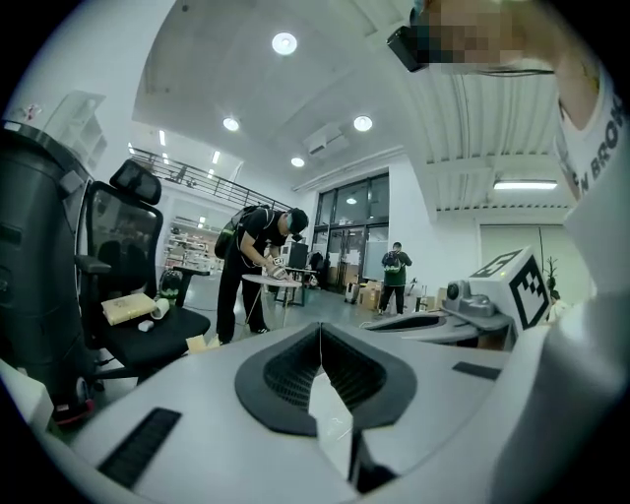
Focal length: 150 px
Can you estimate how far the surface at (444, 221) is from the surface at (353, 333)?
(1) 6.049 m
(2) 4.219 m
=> 2
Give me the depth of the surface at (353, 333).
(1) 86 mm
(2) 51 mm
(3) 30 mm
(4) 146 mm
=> 1
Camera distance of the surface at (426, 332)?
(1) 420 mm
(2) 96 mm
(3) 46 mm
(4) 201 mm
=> 2
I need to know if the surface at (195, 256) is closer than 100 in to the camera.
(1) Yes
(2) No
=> 2
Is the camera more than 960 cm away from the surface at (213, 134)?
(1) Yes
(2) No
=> 2
